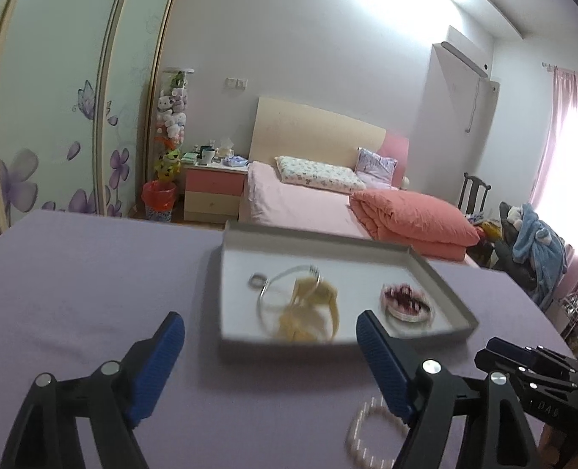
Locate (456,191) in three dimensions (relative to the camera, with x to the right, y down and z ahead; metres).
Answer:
(2.073, -0.557, 2.693)

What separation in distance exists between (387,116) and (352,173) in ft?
2.460

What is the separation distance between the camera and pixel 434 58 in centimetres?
192.5

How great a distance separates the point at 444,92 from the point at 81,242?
3.127 m

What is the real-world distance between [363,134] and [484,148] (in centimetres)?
175.5

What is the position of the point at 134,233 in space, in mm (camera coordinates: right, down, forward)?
(-224, -5, 332)

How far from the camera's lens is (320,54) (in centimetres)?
182.3

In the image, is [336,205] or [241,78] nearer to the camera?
[336,205]

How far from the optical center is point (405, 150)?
2282mm

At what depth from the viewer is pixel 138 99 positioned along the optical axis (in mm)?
1465

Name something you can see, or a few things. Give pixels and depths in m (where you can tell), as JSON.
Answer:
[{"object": "pearl bracelet", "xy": [370, 438]}, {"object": "lilac tablecloth", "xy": [61, 290], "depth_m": 0.196}, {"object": "thin silver bangle", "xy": [268, 288]}, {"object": "shallow grey cardboard tray", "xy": [444, 289], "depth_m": 0.343}]

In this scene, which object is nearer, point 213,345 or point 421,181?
point 213,345

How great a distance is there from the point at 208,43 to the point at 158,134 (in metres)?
0.870

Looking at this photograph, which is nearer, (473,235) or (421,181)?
(473,235)

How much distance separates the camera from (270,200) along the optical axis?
4.697 ft

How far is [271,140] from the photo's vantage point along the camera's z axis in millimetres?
2047

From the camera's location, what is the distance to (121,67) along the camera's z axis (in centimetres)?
105.5

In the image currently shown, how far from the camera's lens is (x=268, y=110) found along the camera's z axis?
1.938 m
